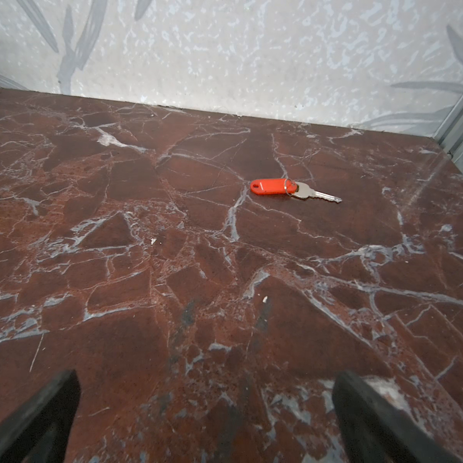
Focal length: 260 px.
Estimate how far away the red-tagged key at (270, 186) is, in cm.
27.1
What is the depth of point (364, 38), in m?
0.340
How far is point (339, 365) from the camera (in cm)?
16.9
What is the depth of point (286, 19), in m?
0.337
